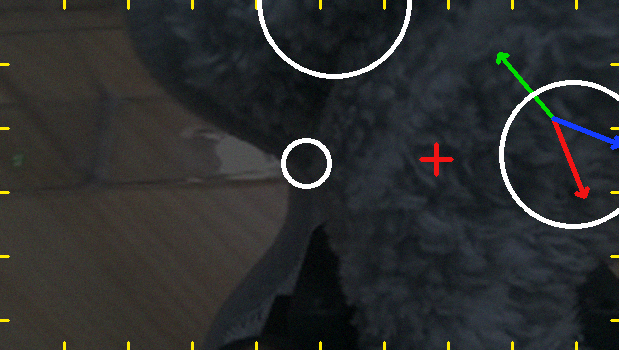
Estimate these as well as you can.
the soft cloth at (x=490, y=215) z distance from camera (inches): 2.5
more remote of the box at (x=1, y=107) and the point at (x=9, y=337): box at (x=1, y=107)
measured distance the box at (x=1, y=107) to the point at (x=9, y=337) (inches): 4.0
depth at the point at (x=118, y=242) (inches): 8.9
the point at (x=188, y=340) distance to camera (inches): 8.0
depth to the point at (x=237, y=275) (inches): 8.4
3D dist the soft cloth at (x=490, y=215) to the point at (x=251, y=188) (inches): 6.8
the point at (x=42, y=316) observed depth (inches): 8.4
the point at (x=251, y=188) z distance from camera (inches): 9.2
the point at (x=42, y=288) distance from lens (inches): 8.6
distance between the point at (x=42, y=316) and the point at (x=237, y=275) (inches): 2.7
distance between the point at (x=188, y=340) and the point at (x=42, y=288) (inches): 2.3
